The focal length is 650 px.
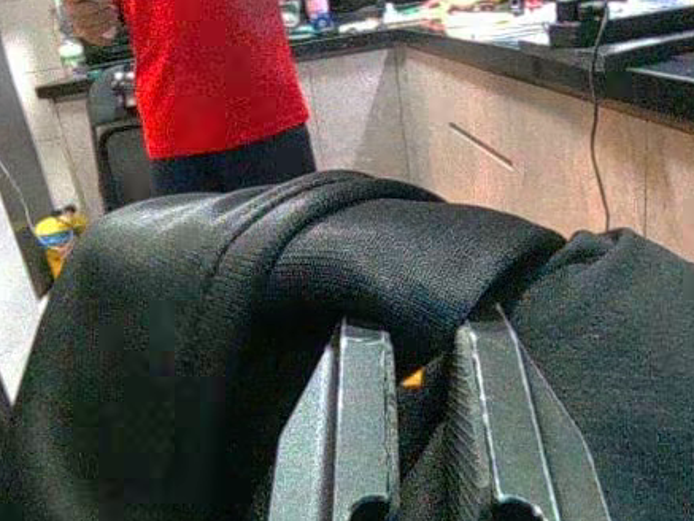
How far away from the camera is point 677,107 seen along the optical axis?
682mm

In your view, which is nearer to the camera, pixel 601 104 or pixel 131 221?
pixel 131 221

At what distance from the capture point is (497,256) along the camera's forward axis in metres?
0.099

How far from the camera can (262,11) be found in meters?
1.113

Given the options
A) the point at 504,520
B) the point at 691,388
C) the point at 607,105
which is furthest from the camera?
the point at 607,105

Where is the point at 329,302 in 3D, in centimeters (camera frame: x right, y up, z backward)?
(-0.3, -0.6, -9.6)

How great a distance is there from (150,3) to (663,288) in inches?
43.76

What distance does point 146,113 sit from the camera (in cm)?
115.5

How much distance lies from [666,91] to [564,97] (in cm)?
26.9

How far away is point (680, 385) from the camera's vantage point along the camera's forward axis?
9.6 cm

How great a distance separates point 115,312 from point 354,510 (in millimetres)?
70

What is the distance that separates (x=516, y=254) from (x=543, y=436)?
35 millimetres

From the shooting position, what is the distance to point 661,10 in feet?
2.886

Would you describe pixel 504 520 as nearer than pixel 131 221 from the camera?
Yes

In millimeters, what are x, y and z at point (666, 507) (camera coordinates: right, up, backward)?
(42, -33, -89)

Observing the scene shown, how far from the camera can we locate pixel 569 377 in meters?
0.100

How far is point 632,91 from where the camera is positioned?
2.506 ft

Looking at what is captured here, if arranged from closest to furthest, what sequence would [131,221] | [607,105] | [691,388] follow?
[691,388] < [131,221] < [607,105]

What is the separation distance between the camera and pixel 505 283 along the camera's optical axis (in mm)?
102

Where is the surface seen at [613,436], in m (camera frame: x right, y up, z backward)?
(0.038, -0.025, -0.094)

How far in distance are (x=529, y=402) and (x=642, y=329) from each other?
1.42 inches

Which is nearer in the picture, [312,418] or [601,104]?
[312,418]
